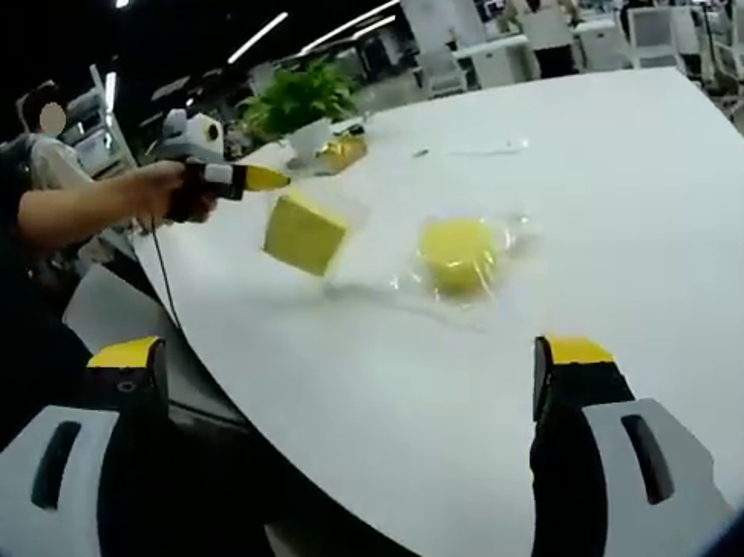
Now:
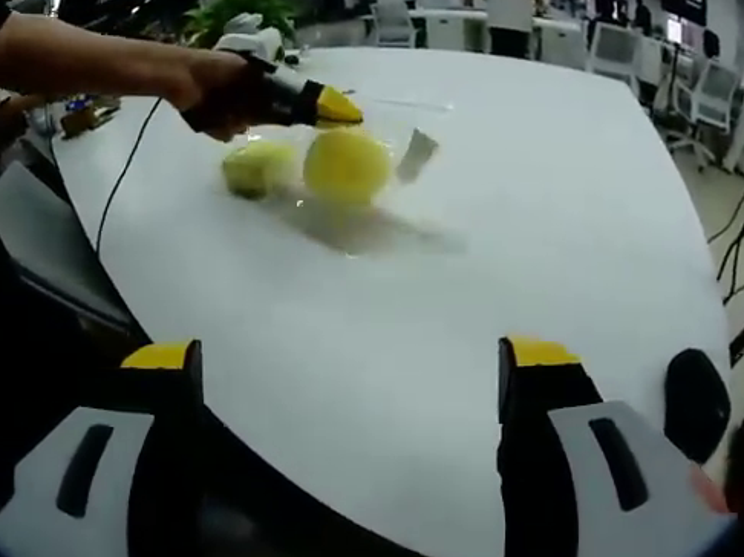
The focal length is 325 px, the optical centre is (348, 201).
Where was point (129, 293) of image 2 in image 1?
[230, 386]
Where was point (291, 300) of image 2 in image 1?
[402, 380]
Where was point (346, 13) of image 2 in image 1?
[394, 69]
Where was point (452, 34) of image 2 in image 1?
[499, 66]
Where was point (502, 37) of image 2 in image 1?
[548, 57]
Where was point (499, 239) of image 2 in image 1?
[599, 277]
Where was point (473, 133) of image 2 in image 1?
[551, 169]
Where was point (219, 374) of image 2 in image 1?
[333, 460]
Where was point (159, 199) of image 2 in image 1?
[251, 290]
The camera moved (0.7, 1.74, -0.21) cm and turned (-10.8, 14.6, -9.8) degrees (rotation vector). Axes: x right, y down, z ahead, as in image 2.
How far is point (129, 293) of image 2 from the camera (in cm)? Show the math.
In image 1: (230, 386)
Lens distortion: too large to triangulate
Estimated depth ≈ 28.5 cm
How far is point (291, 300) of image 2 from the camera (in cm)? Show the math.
In image 1: (402, 380)
Lens distortion: too large to triangulate
Estimated depth ≈ 26.4 cm
